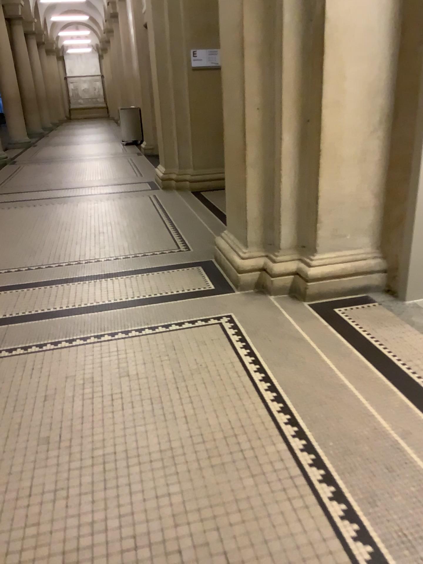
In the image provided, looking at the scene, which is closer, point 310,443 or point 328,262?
point 310,443

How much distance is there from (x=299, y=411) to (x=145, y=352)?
92cm

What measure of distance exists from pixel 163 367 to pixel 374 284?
5.09 ft

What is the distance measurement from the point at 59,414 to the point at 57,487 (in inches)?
16.9

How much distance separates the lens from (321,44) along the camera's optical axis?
2543 mm

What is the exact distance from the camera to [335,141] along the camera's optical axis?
2.74 meters

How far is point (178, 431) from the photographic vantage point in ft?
6.28

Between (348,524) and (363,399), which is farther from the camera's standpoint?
(363,399)

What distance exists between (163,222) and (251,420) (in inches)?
126

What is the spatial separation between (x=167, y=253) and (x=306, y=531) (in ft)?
9.40

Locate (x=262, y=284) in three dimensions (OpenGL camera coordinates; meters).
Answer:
(0.35, -0.06, -3.17)

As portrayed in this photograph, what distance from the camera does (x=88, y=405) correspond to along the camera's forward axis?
210cm

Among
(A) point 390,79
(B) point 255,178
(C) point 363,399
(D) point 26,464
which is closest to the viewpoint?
(D) point 26,464

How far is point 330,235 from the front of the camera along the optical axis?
297 cm

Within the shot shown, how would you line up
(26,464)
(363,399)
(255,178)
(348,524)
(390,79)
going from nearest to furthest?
(348,524) < (26,464) < (363,399) < (390,79) < (255,178)

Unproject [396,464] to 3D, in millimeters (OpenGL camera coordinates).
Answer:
(671, -682, -1678)

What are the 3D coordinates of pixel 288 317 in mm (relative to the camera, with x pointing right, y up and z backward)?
(476, -253, -2836)

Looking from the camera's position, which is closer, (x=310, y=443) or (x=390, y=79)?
(x=310, y=443)

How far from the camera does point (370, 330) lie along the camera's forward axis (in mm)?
2623

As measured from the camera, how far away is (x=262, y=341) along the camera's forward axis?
257 centimetres

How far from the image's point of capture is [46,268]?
3900 millimetres

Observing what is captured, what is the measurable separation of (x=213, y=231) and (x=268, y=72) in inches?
76.1

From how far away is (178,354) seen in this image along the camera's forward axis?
248 centimetres
